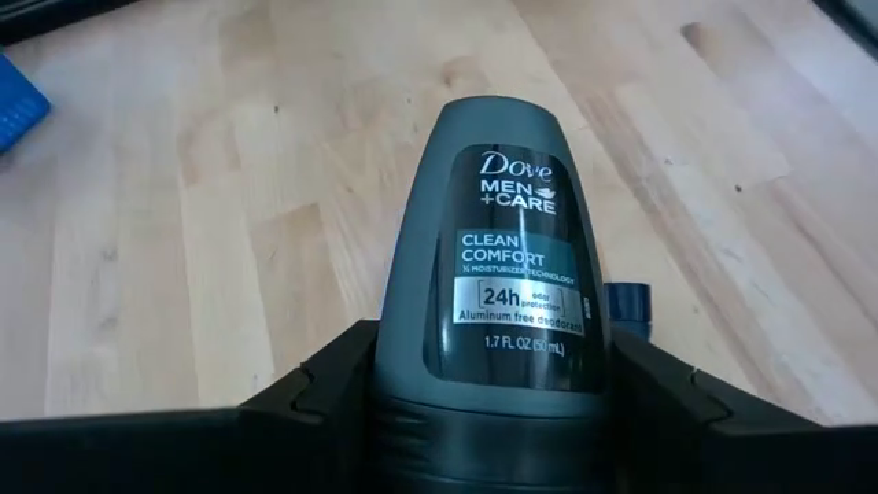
**whats the distance gripper tips -> the dark grey oblong bottle at [491, 402]
Measure in inches.**
Looks like 1.5 inches.

